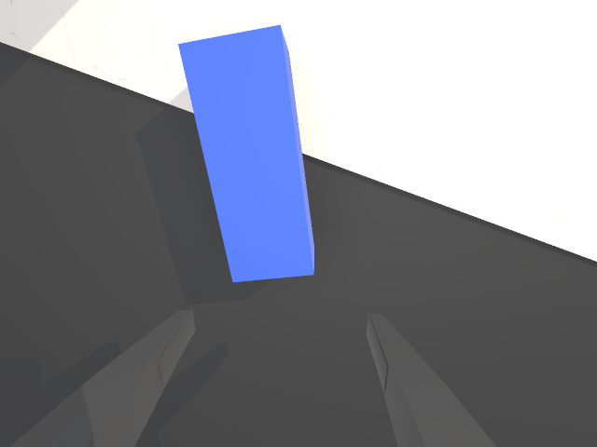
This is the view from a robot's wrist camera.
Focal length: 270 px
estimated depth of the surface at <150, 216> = 18.3 cm
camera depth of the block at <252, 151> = 12.7 cm
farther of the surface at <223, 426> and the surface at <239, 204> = the surface at <223, 426>
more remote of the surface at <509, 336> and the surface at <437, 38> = the surface at <509, 336>
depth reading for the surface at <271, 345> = 20.7 cm
